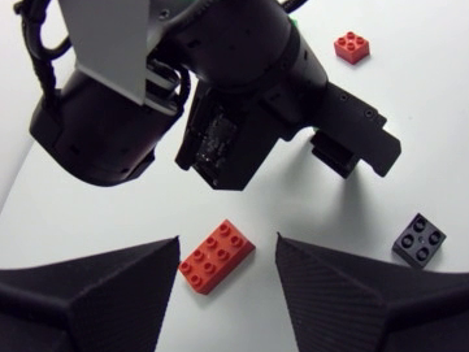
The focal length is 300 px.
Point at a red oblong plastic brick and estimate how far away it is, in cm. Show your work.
Pixel: (216, 257)
Endpoints: (200, 244), (229, 274)
Apparent size = √((229 - 200)² + (274 - 244)²) = 42 px
Actual size ≈ 3.6 cm
Distance = focal length · actual size / apparent size = 300 · 3.6 / 42 = 25.7 cm
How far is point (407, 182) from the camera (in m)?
0.221
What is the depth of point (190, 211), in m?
0.301
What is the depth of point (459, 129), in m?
0.217
